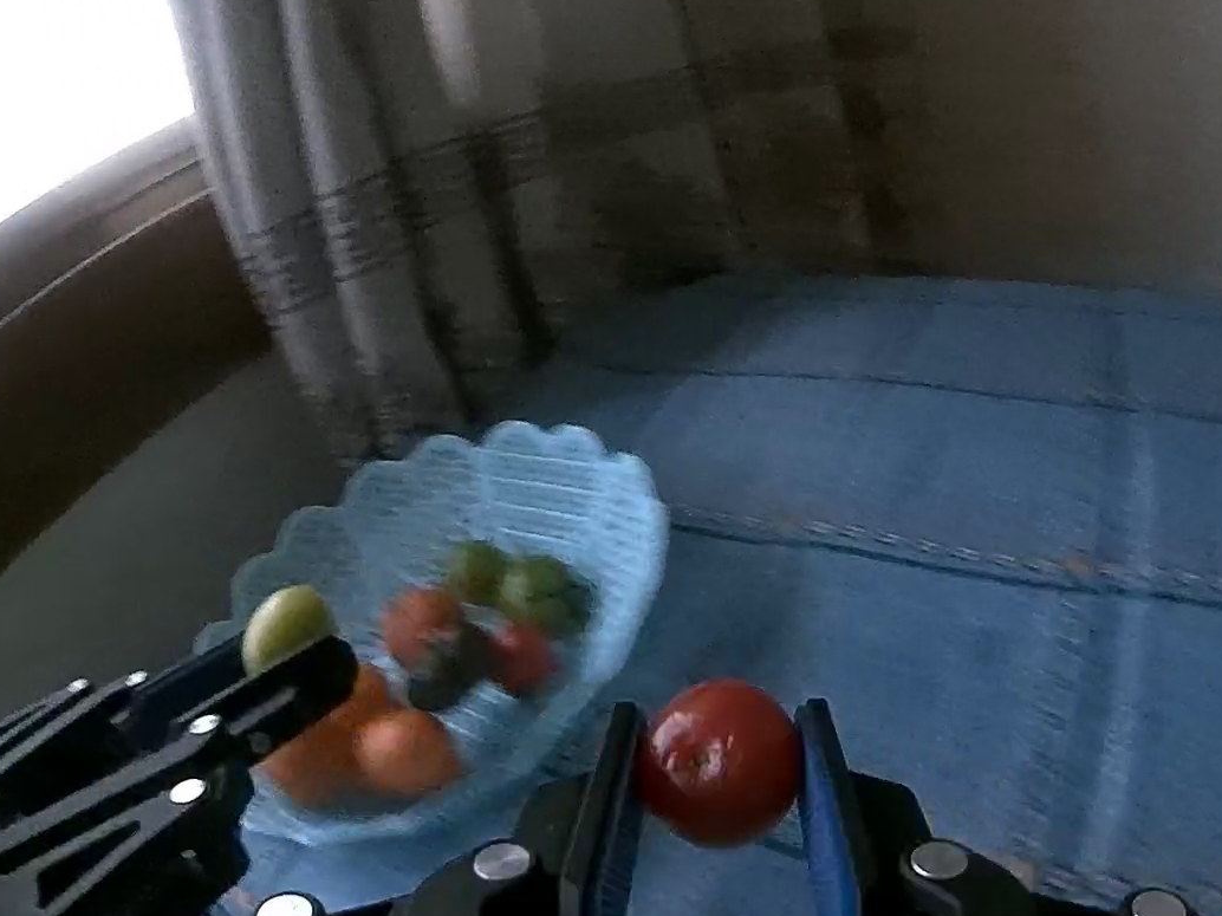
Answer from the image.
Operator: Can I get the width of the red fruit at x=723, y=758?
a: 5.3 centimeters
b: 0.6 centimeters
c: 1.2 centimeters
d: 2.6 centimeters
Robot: d
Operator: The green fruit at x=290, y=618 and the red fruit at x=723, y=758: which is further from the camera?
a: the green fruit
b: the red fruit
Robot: a
